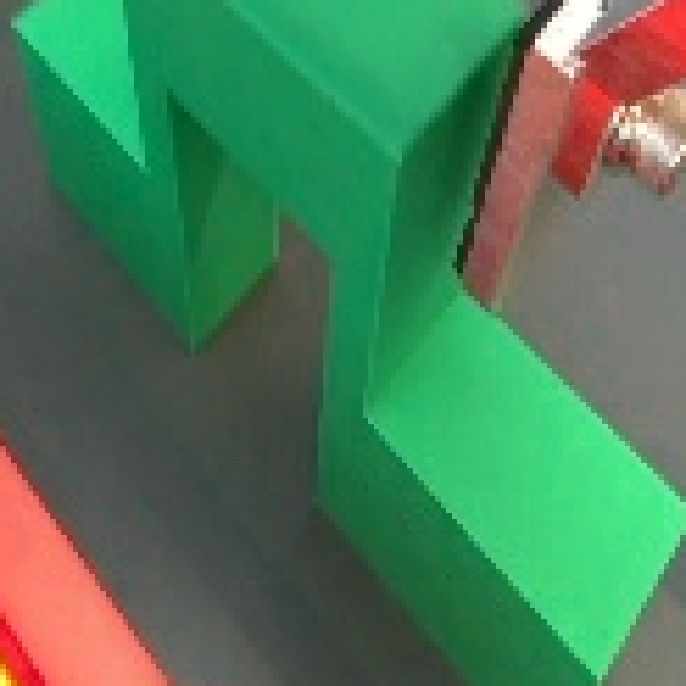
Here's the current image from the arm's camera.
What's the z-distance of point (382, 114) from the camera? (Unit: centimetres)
Approximately 11.7 centimetres.
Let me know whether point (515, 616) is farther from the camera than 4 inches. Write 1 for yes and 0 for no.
1
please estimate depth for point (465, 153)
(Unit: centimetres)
Approximately 13.4 centimetres.
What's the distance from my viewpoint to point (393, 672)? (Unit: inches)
Approximately 7.5 inches.
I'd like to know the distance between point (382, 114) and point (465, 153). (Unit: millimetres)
Approximately 22 millimetres.
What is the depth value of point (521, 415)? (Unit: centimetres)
Approximately 16.4 centimetres.
